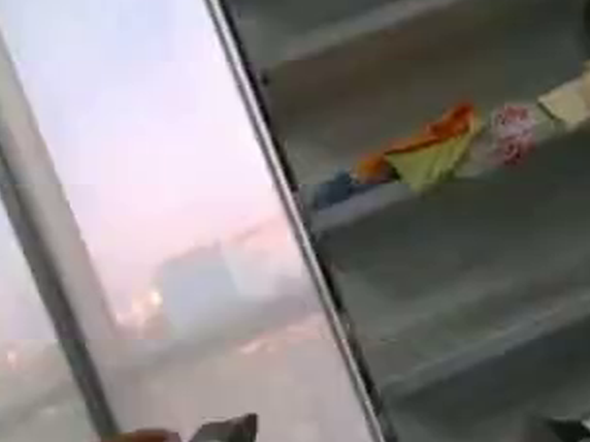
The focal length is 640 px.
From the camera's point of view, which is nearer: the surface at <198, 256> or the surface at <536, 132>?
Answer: surface at <536, 132>
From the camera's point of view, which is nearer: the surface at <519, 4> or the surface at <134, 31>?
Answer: surface at <519, 4>
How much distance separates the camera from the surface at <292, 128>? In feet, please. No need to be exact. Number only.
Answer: 5
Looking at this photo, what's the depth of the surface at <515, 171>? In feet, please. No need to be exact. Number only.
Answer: 5
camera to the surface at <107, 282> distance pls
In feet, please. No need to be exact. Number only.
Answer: 6
